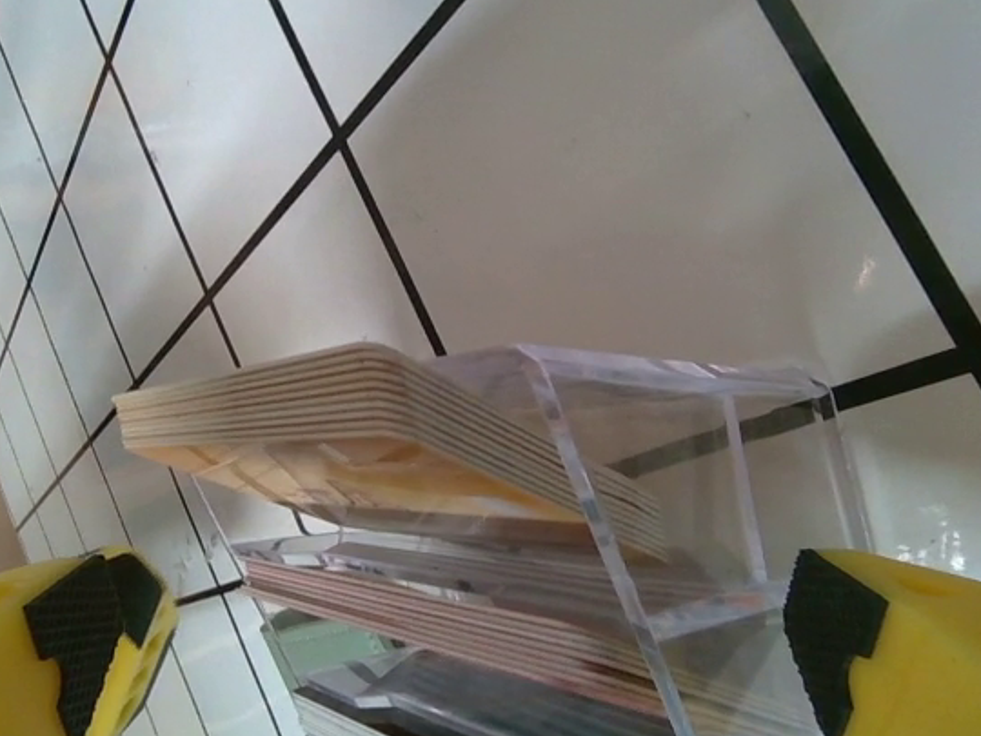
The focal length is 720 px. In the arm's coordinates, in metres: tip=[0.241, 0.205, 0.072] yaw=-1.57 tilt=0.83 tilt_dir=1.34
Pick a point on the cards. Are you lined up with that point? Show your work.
Cards: at (380, 429)
Spot straight below the gripper: (659, 459)
Offset right in the picture ≈ 0.004 m
Offset up in the picture ≈ 0.028 m
Picture right, in the arm's axes = (cos(yaw), sin(yaw)) = (cos(-1.57), sin(-1.57)) = (0.001, -1.000)
Picture up, in the arm's axes = (-sin(yaw), cos(yaw)) = (1.000, 0.001)
Move = offset right * picture right + offset up * picture up = 0.004 * (0.001, -1.000) + 0.028 * (1.000, 0.001) = (0.028, -0.004) m
Target = tip + move = (0.241, 0.205) + (0.028, -0.004) = (0.269, 0.201) m
Length of the move = sqrt(0.028^2 + (-0.004)^2) = 0.028 m
Lined up (within 0.02 m)? 0.028 >= 0.02, so no
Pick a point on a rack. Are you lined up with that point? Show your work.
Rack: at (707, 411)
Spot straight below the gripper: (659, 459)
Offset right in the picture ≈ 0.006 m
Offset up in the picture ≈ 0.010 m
Picture right, in the arm's axes = (cos(yaw), sin(yaw)) = (cos(-1.57), sin(-1.57)) = (0.001, -1.000)
Picture up, in the arm's axes = (-sin(yaw), cos(yaw)) = (1.000, 0.001)
Move = offset right * picture right + offset up * picture up = 0.006 * (0.001, -1.000) + 0.010 * (1.000, 0.001) = (0.010, -0.006) m
Target = tip + move = (0.241, 0.205) + (0.010, -0.006) = (0.251, 0.199) m
Length of the move = sqrt(0.010^2 + (-0.006)^2) = 0.012 m
Lined up (within 0.02 m)? 0.012 < 0.02, so yes
